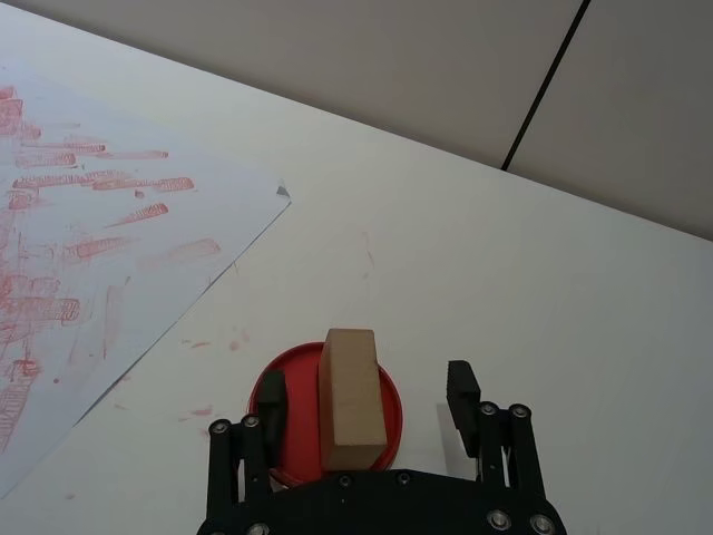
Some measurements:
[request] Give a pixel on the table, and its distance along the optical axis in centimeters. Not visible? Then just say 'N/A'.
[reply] (x=534, y=290), 27.8 centimeters
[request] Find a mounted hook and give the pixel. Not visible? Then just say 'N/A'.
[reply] N/A
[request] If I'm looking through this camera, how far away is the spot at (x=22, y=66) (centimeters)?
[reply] 32.5
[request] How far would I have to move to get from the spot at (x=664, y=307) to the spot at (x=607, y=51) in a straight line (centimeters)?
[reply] 18.0
